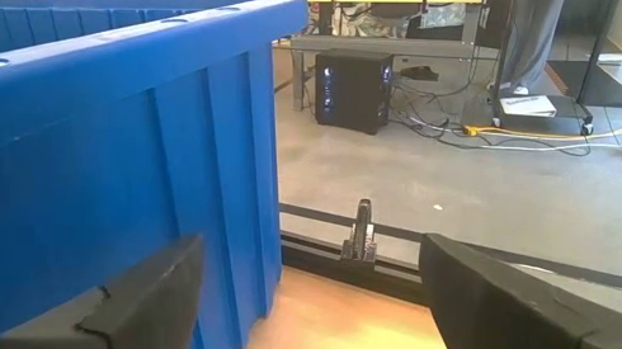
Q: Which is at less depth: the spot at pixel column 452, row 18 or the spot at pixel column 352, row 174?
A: The spot at pixel column 352, row 174 is nearer.
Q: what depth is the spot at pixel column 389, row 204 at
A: It's about 205 cm away.
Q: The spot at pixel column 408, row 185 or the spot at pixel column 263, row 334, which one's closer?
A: The spot at pixel column 263, row 334 is closer.
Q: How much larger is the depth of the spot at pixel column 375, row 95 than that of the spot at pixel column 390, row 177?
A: My estimate is 43 cm.
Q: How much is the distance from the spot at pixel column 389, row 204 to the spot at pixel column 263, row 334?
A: Looks like 183 cm.
